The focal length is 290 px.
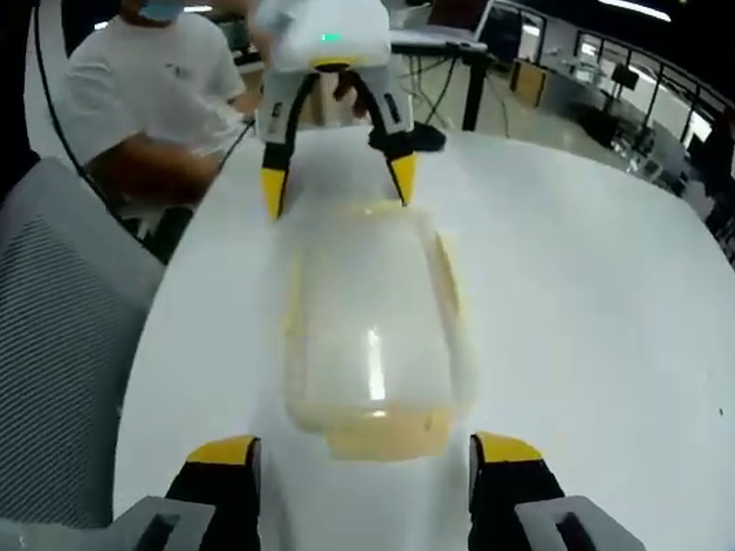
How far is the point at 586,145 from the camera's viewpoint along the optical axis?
2.55 m

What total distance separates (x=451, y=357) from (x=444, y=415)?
0.126 feet

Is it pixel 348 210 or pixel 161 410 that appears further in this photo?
pixel 348 210

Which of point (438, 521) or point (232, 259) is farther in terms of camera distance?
point (232, 259)

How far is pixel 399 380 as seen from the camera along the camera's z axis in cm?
16.1

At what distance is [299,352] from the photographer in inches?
6.74

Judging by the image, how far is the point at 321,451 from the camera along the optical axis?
0.438ft

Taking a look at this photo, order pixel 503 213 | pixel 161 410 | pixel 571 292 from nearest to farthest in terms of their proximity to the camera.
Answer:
pixel 161 410
pixel 571 292
pixel 503 213

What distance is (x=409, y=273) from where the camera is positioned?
0.701 feet

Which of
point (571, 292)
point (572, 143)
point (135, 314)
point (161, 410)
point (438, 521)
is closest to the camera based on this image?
point (438, 521)

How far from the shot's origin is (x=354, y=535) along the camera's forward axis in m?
0.10

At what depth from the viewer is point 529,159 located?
1.227 ft

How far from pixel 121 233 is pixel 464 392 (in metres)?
0.29

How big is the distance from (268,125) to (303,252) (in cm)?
10.9

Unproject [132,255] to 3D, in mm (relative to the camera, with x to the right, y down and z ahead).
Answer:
(-205, -23, 193)

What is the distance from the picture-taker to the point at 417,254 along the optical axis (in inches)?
8.92

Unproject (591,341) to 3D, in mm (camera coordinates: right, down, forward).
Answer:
(179, 48, 176)

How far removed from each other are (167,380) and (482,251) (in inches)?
10.27

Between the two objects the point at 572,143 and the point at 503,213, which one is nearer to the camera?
the point at 503,213

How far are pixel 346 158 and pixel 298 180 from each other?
2.76 inches

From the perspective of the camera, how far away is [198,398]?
14.8 centimetres

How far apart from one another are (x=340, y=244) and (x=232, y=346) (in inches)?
4.50

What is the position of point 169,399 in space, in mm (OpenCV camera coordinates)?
(-130, 78, 145)
